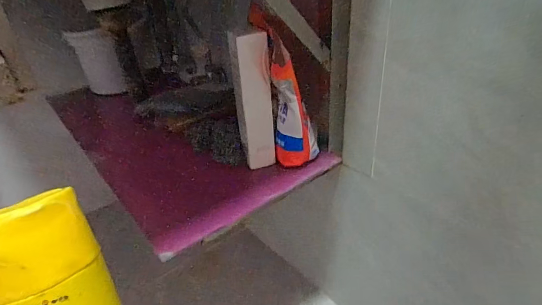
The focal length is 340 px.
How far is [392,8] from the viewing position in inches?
16.83

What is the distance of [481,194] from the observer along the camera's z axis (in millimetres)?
425

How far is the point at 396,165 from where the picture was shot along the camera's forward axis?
1.671 ft

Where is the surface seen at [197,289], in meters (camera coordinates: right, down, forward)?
(-0.180, 0.338, 0.838)

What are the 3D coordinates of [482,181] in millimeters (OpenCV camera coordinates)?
(253, 35, 417)

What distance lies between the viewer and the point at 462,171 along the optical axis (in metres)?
0.43

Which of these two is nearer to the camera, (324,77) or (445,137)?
(445,137)

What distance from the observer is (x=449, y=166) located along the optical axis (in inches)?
17.50

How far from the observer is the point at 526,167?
0.38 metres

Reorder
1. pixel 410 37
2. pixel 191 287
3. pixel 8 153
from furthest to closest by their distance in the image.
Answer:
pixel 8 153, pixel 191 287, pixel 410 37

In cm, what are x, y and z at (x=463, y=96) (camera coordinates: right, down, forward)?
(22.2, -6.4, 40.3)

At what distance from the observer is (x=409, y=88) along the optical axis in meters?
0.45

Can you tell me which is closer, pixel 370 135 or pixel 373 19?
pixel 373 19

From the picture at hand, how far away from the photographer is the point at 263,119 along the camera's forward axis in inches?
19.27

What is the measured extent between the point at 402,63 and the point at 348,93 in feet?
0.33

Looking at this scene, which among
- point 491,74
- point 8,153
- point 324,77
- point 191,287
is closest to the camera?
point 491,74

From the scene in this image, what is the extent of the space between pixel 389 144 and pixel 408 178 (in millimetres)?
56

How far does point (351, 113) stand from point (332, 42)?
0.396 ft

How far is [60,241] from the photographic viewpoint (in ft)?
0.61

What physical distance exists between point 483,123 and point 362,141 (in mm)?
179

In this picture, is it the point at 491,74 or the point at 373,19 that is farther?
the point at 373,19

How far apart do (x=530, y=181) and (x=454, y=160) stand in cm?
7.9

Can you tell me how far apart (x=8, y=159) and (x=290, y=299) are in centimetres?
88.7
